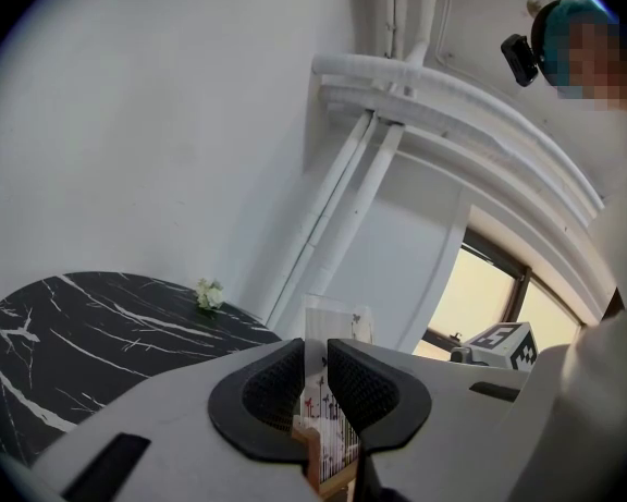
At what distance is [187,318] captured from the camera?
0.383m

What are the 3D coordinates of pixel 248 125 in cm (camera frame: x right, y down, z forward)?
(-26.1, -51.6, 56.1)

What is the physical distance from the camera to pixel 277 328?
30.38 inches

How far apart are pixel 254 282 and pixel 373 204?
89.4 cm

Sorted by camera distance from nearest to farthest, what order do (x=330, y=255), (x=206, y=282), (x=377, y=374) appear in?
(x=377, y=374)
(x=206, y=282)
(x=330, y=255)

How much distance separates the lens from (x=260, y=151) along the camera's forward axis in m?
0.687

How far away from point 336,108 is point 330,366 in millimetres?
1361

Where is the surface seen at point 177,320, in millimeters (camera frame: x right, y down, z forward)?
(-371, 187, 351)

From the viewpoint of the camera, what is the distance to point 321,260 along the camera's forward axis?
30.48 inches

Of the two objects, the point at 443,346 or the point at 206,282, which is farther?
the point at 443,346

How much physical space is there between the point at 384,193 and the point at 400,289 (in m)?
0.580

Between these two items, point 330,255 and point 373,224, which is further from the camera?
point 373,224

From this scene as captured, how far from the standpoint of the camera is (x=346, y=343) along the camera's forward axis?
95 millimetres

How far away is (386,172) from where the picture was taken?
0.965m

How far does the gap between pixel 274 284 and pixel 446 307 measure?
1257 mm

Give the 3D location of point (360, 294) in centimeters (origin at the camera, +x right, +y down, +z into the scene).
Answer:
(26.7, 24.4, 88.7)

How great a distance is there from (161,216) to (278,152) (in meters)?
0.622

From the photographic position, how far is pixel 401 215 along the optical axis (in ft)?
2.985

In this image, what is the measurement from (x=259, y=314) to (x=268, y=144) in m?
0.848

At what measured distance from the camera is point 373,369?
0.063m

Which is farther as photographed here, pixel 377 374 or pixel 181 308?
pixel 181 308

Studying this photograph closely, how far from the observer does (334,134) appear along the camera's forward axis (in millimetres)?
1085

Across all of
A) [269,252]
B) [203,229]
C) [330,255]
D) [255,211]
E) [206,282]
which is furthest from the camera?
[269,252]
